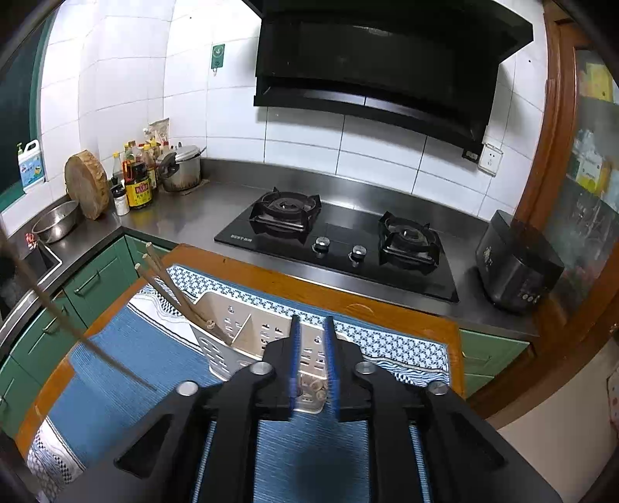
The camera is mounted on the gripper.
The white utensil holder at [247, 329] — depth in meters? roughly 0.304 m
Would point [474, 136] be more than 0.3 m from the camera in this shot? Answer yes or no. yes
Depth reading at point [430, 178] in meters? roughly 0.832 m
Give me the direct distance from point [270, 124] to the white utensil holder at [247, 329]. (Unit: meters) roughly 0.895 m
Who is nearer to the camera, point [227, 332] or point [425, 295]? point [227, 332]
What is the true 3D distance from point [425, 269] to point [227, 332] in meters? roughly 0.599 m
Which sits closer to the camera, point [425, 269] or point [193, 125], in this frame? point [425, 269]
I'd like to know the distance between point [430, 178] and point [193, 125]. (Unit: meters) roughly 1.132 m
